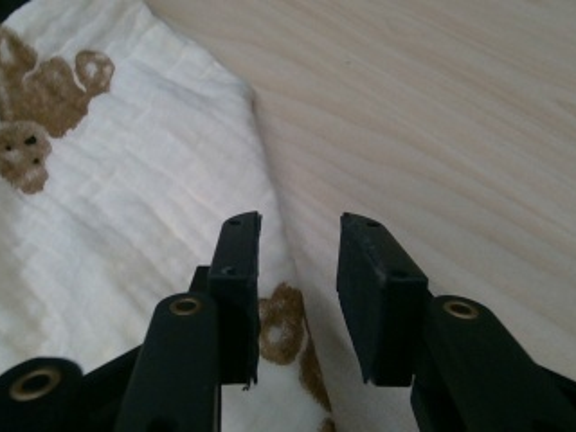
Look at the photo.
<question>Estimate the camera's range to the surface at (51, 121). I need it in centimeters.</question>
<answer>I'd estimate 16 cm.</answer>
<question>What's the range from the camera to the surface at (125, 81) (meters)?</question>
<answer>Around 0.18 m.</answer>
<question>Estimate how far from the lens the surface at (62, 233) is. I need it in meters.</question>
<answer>Approximately 0.14 m.</answer>
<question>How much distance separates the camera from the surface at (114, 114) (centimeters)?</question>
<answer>17 cm or so.</answer>
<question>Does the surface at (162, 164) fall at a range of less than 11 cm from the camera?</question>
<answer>no</answer>
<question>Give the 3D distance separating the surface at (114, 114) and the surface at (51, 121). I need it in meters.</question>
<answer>About 0.03 m apart.</answer>
